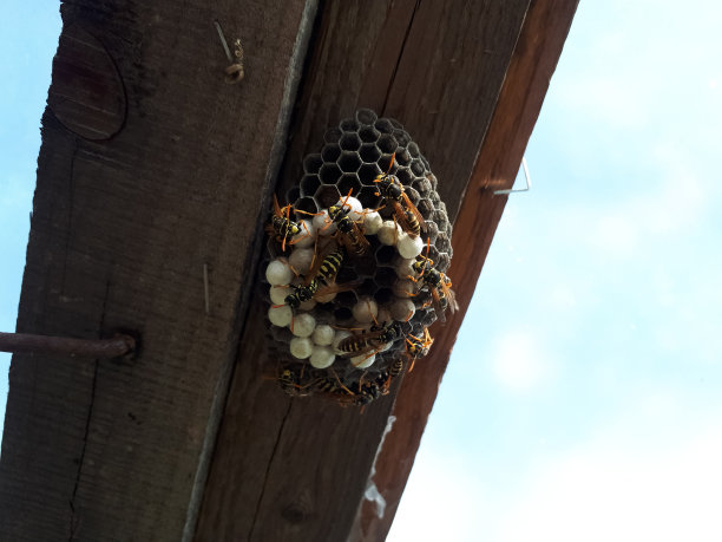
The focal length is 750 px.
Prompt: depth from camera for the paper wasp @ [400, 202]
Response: 171 mm

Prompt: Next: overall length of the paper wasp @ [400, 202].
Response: 16 mm

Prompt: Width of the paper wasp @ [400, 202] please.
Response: 6 mm

